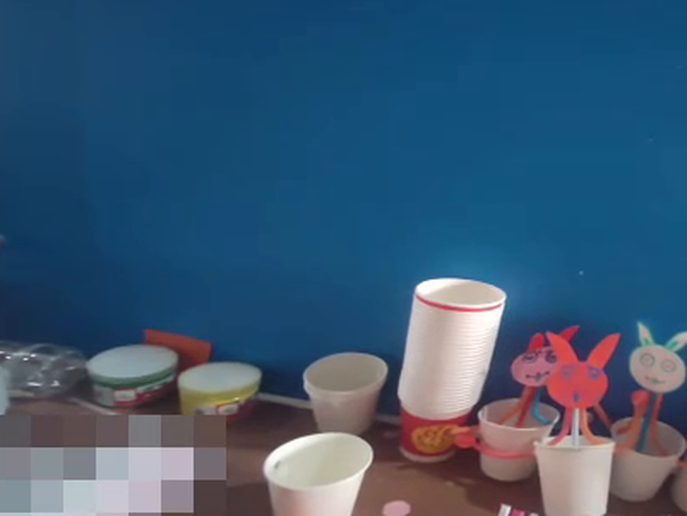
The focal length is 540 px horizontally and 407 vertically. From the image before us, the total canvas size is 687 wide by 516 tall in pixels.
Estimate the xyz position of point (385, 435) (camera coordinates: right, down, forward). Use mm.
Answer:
(38, 230, 551)

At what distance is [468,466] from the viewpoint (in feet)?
1.629

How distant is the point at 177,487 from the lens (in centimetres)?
51.0

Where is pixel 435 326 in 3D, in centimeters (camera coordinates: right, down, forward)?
(7.1, 7.5, 45.0)

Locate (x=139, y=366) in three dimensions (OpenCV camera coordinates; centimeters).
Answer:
(-17.3, 13.8, 63.5)

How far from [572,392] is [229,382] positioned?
33.5 cm

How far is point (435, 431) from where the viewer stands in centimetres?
48.9

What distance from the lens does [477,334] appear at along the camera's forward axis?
45.0cm

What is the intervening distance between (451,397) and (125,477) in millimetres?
236

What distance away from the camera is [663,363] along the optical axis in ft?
1.337

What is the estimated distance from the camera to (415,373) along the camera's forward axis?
0.479m

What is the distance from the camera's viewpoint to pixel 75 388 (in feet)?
2.208

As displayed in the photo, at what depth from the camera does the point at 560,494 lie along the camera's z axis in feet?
1.297

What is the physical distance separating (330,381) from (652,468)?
305mm

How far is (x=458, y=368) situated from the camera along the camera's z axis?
0.457 metres

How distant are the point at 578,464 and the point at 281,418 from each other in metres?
0.304
